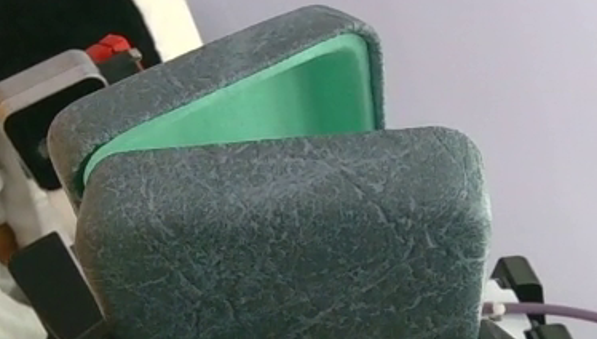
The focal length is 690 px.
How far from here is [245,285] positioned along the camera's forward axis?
0.360 feet

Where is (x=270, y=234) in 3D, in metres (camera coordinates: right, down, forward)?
(-0.004, 0.010, 0.104)

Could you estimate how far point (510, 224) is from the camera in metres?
0.874

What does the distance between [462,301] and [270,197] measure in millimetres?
38

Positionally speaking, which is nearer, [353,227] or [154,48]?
[353,227]

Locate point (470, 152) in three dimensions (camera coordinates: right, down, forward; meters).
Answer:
(0.027, -0.002, 0.109)

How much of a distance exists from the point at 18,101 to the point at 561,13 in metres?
0.740

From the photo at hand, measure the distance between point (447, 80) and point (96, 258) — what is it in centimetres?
78.7

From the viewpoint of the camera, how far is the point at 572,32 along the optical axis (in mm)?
847

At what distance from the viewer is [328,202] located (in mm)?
103

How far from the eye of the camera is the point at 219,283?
0.360 ft

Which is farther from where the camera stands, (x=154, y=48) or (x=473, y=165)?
(x=154, y=48)

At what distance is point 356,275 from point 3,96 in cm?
19.7

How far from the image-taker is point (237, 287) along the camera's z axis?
11.0cm

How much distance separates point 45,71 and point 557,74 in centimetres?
72.1

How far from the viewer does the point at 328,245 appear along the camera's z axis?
105 mm

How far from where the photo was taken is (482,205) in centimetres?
10.4

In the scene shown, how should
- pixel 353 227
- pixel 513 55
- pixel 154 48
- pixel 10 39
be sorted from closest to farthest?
pixel 353 227 → pixel 10 39 → pixel 154 48 → pixel 513 55

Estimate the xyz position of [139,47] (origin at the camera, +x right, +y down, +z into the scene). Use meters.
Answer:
(-0.131, -0.100, 0.589)

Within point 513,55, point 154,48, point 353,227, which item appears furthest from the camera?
point 513,55

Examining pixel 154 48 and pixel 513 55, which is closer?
pixel 154 48

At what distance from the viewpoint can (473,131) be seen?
0.862m

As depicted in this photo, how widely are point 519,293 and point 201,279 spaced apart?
0.391 metres
